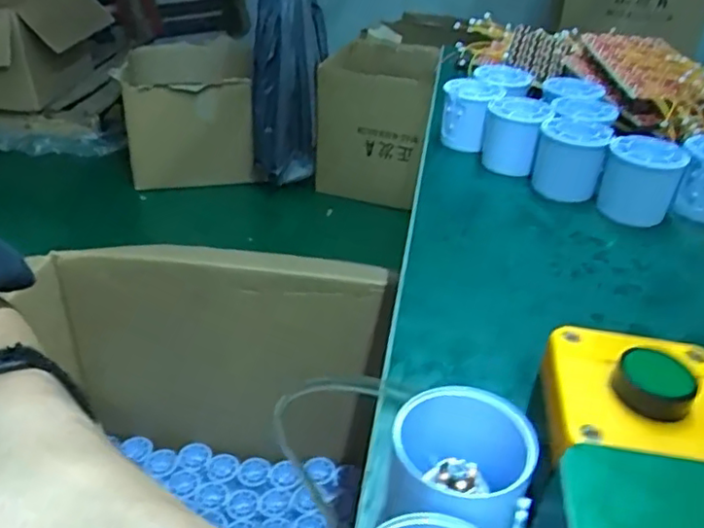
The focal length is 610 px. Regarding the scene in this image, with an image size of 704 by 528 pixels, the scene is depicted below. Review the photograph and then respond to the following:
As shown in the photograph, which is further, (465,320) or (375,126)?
(375,126)

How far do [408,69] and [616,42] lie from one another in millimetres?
1395

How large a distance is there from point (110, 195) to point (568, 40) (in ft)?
6.179

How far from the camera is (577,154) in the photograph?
18.70 inches

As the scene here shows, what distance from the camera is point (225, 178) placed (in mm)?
2021

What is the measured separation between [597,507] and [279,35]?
176.1 cm

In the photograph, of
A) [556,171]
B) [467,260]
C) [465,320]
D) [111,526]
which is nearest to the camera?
[111,526]

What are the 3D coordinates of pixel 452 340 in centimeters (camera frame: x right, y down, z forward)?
(5.7, 4.4, 34.6)

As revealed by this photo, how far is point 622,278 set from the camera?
0.409 metres

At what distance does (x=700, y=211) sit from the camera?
0.474m

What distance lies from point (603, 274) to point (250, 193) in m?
1.814

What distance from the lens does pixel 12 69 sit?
214.4cm

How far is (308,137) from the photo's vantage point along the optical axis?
1.952m

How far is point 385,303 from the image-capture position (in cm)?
90.1

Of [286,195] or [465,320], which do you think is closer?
[465,320]

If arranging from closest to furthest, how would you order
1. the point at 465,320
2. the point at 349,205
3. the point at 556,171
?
the point at 465,320
the point at 556,171
the point at 349,205

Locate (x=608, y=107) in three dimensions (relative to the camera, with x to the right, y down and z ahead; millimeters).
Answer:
(223, -136, 527)

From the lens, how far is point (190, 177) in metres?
2.017

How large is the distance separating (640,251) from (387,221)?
1.608 metres

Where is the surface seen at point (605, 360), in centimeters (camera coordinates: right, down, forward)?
(10.3, 3.9, 24.8)

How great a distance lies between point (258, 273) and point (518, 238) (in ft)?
1.833

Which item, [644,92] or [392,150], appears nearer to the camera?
[644,92]

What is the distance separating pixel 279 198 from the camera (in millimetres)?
2114
